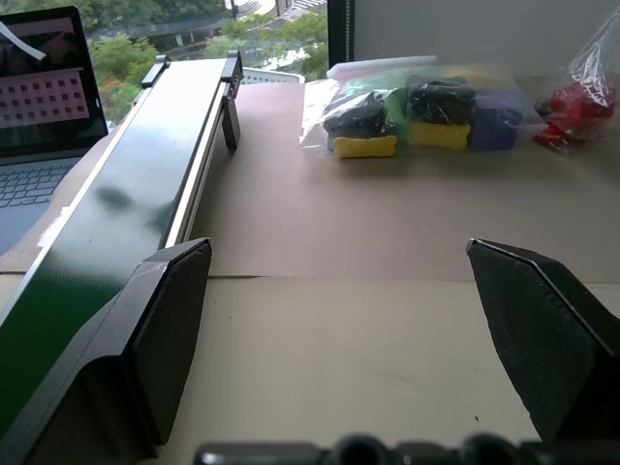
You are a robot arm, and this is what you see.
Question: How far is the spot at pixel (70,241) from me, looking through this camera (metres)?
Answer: 0.266 metres

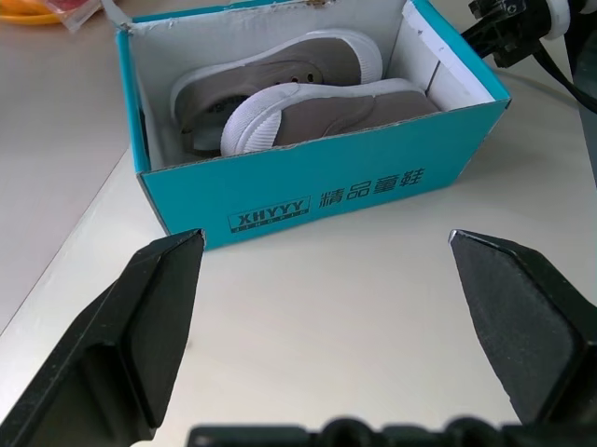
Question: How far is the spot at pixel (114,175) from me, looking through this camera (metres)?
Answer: 0.282 metres

